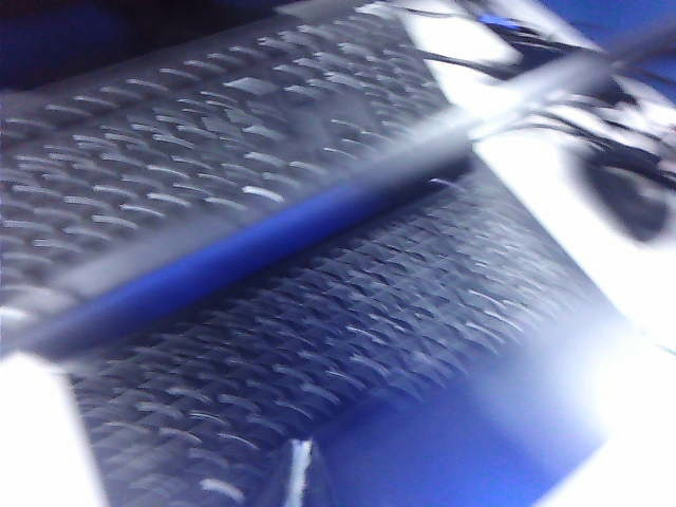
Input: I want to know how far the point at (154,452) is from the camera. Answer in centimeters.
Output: 27.3 centimeters
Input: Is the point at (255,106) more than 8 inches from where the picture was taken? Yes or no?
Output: yes
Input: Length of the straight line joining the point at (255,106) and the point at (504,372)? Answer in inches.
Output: 10.7 inches
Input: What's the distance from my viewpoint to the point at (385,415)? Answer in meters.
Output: 0.296 meters
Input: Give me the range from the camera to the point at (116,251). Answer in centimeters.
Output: 32.6 centimeters
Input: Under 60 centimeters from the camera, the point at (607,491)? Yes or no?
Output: yes
